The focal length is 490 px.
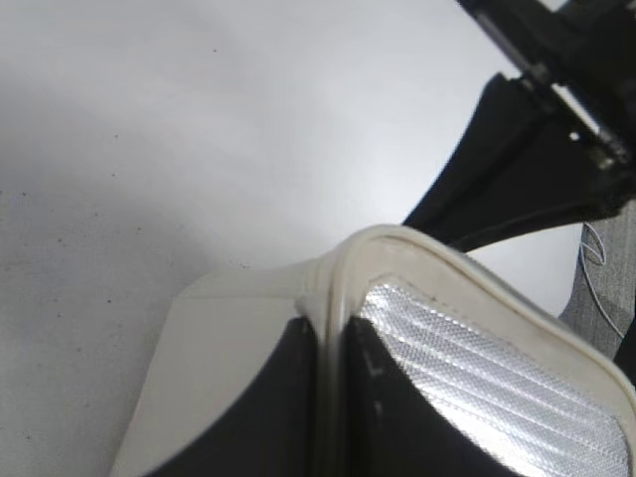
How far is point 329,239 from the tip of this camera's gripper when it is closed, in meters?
0.184

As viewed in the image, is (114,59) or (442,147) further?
(442,147)

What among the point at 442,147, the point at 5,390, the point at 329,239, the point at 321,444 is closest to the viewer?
the point at 321,444

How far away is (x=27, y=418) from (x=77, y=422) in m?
0.020

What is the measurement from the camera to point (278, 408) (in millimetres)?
79

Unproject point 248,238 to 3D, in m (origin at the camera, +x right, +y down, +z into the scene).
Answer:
(-0.039, 0.010, 0.277)

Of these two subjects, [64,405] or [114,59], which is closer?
[64,405]

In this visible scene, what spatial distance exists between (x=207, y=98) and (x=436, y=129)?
0.174m

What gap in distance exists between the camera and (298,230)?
11.54 inches

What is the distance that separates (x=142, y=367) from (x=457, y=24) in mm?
346

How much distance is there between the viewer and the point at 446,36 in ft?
1.287

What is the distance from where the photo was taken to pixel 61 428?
0.217m

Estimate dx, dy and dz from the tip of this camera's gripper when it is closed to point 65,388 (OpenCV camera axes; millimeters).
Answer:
(-116, 39, 101)

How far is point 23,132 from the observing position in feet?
0.773

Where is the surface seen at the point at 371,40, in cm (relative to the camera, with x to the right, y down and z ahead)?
(3.8, -13.1, 35.3)

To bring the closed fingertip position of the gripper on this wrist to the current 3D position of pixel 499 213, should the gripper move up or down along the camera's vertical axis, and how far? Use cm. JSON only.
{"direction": "up", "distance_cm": 3.9}

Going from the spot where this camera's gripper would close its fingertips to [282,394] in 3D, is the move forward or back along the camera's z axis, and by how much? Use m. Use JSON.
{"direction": "back", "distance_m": 0.037}

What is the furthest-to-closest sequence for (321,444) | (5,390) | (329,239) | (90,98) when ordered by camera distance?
(329,239) → (90,98) → (5,390) → (321,444)

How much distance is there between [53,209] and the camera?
0.235m

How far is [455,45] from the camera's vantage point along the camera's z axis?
39.5 centimetres

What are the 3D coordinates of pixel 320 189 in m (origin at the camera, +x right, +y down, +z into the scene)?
(0.001, -0.021, 0.307)

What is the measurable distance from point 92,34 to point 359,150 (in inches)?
6.65

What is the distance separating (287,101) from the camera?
0.309m

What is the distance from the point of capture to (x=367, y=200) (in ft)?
1.057

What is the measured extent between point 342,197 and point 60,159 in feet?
0.524

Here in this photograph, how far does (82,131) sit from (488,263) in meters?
0.283

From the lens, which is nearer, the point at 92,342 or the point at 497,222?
the point at 497,222
